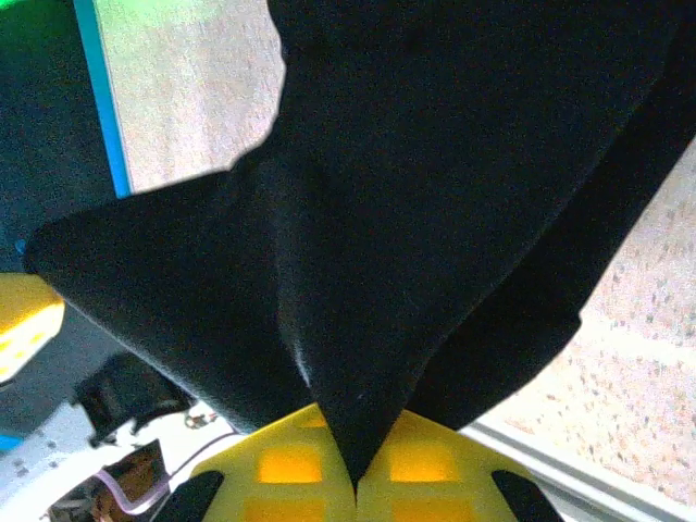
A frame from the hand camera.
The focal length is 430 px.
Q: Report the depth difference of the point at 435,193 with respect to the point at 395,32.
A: Around -1.6 in.
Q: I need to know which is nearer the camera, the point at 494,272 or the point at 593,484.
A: The point at 494,272.
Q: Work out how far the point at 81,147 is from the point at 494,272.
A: Around 26.7 in.
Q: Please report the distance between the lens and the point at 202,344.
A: Around 6.1 in.
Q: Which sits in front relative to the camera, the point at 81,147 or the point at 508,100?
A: The point at 508,100.
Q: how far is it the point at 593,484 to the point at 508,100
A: Around 8.2 in.
